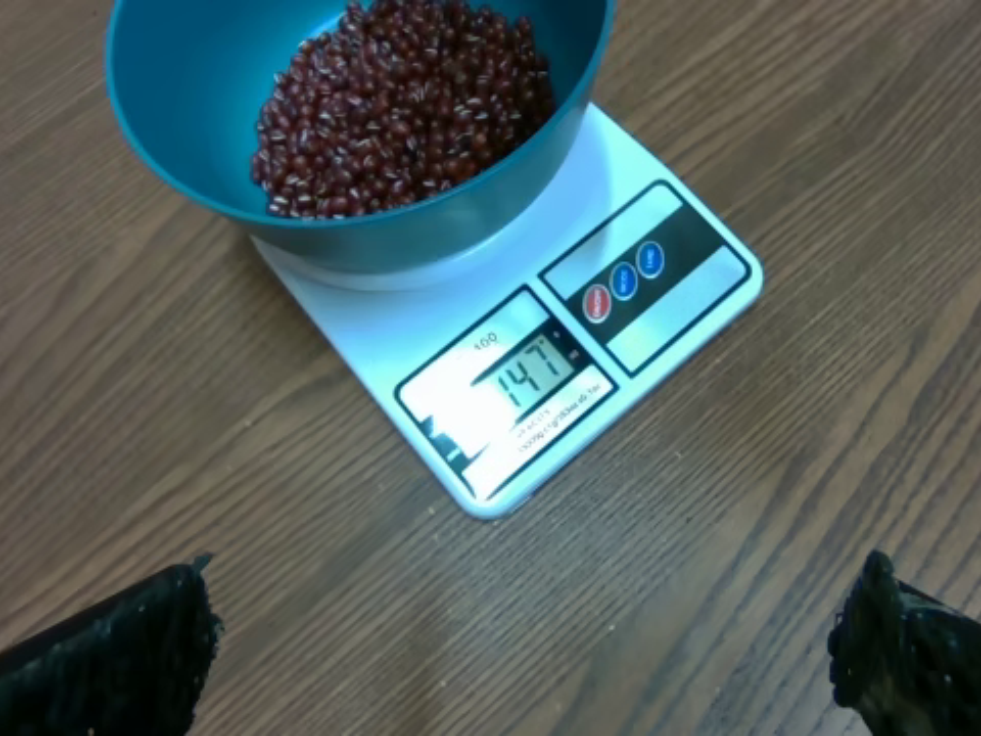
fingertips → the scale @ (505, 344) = 7 in.
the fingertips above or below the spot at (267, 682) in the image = Above.
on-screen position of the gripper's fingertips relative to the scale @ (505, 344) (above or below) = Below.
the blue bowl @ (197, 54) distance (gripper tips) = 10 in.
